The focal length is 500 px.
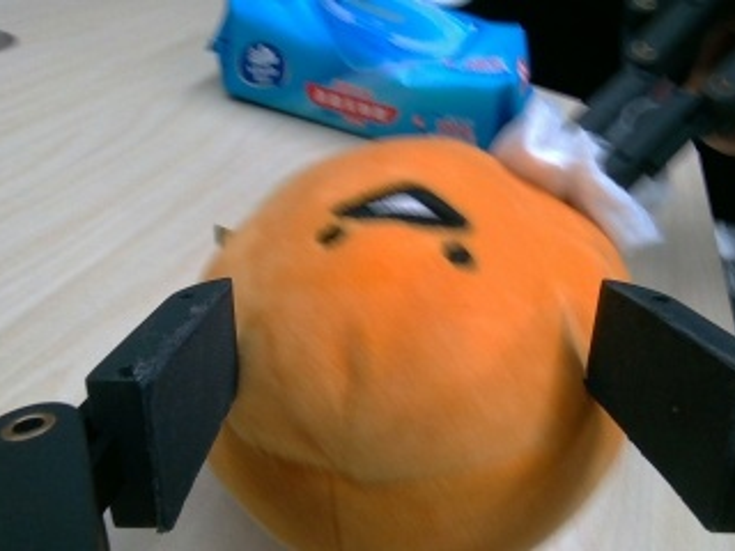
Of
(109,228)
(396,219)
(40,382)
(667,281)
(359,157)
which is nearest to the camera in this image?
(396,219)

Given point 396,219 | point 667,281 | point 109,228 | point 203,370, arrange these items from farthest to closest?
point 667,281 → point 109,228 → point 396,219 → point 203,370

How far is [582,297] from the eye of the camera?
4.11 inches

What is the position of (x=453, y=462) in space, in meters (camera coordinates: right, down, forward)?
(0.017, 0.036, 0.096)

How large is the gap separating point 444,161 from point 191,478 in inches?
3.73

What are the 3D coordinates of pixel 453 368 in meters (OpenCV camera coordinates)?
(0.017, 0.018, 0.098)

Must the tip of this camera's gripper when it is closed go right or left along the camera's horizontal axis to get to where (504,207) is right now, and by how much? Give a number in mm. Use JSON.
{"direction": "right", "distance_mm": 22}

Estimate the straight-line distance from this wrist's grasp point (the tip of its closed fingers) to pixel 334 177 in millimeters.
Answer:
39

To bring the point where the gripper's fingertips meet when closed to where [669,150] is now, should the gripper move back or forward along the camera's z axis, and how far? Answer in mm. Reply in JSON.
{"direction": "forward", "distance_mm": 37}

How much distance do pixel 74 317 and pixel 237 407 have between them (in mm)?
138

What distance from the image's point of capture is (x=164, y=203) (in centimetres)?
25.5

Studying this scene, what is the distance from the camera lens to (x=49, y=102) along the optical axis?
308 mm

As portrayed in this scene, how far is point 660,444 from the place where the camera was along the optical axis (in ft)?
0.253

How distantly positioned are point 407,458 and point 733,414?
0.176ft

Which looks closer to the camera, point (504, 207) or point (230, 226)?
point (504, 207)

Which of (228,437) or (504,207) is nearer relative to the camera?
(228,437)

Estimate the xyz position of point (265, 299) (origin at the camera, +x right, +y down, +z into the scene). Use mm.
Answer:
(-20, 5, 98)

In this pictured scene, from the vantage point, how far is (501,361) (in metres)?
0.102

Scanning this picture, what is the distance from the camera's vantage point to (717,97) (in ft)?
0.482

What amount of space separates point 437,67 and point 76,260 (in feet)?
0.741

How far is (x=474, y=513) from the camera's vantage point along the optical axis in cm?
9.8

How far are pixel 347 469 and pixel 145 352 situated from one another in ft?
0.146

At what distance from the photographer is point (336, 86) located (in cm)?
31.2

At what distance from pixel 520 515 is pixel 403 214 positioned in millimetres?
61

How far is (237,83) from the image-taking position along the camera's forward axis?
1.088 feet

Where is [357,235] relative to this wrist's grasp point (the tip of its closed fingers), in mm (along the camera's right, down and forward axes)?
(-12, -17, 1)

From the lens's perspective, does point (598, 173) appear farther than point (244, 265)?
Yes
